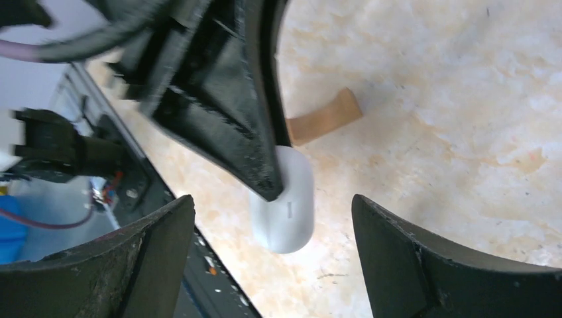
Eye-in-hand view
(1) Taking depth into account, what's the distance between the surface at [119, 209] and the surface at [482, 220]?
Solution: 48.9 centimeters
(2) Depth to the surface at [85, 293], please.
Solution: 6.2 centimeters
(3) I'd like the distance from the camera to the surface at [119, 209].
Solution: 46.6 centimeters
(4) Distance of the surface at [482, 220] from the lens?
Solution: 22.1 centimeters
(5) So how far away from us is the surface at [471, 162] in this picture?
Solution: 22.9 centimeters
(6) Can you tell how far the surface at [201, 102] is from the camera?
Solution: 14.3 centimeters
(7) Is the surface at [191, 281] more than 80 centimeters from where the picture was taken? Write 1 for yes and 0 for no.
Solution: 0
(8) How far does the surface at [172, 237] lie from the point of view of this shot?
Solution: 11.3 centimeters
